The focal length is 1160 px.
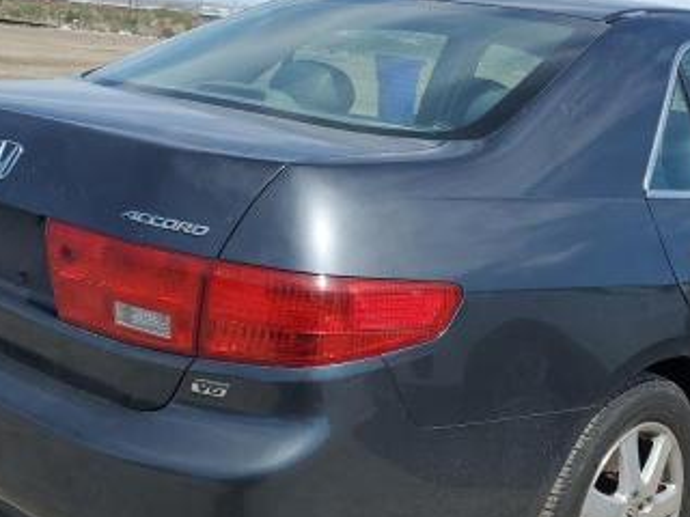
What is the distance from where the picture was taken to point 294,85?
3.10 metres

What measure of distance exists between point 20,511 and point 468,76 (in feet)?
4.77

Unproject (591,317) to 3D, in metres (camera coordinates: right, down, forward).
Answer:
(0.56, 0.13, 2.56)

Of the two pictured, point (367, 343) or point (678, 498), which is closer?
point (367, 343)

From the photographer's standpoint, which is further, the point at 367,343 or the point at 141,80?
the point at 141,80

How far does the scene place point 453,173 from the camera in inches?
95.6

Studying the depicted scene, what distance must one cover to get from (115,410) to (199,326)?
0.90ft

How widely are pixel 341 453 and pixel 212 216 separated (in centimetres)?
51

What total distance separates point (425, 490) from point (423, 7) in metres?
1.64

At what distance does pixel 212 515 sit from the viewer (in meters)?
2.19

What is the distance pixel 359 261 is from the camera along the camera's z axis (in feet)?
7.27

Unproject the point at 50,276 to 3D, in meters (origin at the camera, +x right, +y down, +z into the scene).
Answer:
(-0.60, 0.04, 2.47)

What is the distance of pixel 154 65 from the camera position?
347 cm

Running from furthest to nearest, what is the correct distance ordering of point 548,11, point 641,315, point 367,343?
point 548,11 → point 641,315 → point 367,343

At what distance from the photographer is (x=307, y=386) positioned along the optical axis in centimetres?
217

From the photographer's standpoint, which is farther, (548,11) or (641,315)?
(548,11)

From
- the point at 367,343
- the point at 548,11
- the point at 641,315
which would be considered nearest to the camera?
the point at 367,343

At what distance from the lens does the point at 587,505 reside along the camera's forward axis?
109 inches

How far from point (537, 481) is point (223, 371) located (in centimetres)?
80

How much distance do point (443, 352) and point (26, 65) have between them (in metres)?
22.7

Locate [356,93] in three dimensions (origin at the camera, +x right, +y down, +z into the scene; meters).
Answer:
(0.03, -0.43, 3.00)

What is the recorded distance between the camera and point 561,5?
3.34 m

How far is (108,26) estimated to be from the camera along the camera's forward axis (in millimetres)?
60757
